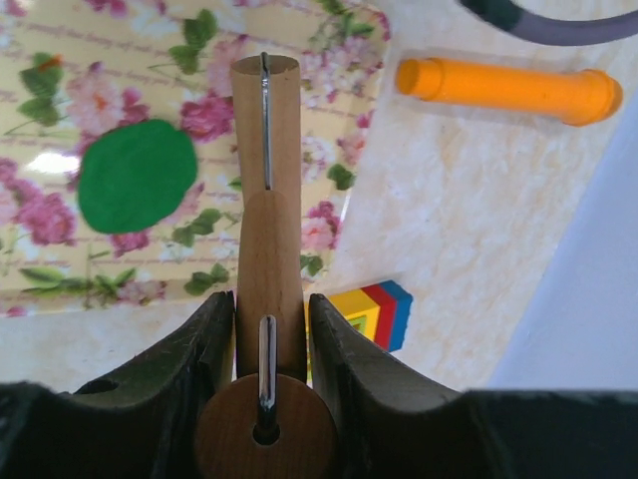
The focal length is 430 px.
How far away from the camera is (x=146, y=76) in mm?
236

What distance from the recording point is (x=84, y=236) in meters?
0.258

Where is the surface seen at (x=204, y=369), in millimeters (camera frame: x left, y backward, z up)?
(23, -85, -26)

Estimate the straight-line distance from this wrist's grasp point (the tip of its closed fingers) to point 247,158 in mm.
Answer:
75

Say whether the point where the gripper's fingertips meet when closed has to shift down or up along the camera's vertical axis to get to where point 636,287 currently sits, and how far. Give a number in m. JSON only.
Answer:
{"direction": "down", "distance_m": 0.034}

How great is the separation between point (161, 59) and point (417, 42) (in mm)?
189

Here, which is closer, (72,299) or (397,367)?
(397,367)

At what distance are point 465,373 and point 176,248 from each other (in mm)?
461

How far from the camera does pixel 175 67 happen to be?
0.242m

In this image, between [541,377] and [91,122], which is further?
[541,377]

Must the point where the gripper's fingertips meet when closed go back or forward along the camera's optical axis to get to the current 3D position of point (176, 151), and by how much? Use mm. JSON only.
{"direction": "forward", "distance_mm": 111}

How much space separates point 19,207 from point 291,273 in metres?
0.186

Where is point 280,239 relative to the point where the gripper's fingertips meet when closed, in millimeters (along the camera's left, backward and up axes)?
(-3, -9, 22)

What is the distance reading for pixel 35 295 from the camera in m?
0.257

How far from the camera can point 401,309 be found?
1.347 feet

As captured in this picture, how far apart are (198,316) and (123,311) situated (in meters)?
0.216

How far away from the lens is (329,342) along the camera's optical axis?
0.099m

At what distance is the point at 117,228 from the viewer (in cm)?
26.2

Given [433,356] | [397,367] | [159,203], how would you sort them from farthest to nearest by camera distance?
[433,356] → [159,203] → [397,367]

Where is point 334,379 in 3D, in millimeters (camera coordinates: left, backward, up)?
(-3, -79, -25)

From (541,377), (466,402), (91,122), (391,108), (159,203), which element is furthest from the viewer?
(541,377)

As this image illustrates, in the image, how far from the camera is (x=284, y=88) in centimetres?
17.9

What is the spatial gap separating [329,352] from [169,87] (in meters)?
0.209

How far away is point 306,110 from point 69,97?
148 millimetres

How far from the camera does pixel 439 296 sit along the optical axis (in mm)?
488

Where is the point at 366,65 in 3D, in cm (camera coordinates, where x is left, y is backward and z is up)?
(-3.3, -30.8, 12.2)

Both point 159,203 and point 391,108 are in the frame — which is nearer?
point 159,203
